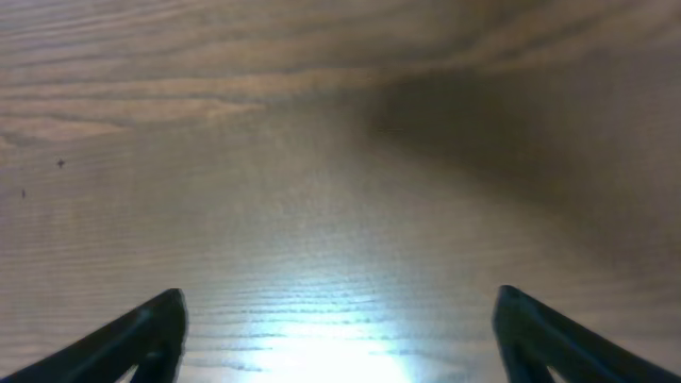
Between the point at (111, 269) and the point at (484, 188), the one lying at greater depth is the point at (111, 269).
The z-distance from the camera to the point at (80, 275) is 0.244 meters.
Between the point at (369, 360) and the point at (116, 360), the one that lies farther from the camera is the point at (369, 360).
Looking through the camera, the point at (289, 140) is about 0.226 meters away.
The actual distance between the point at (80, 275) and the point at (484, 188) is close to 0.282 meters.
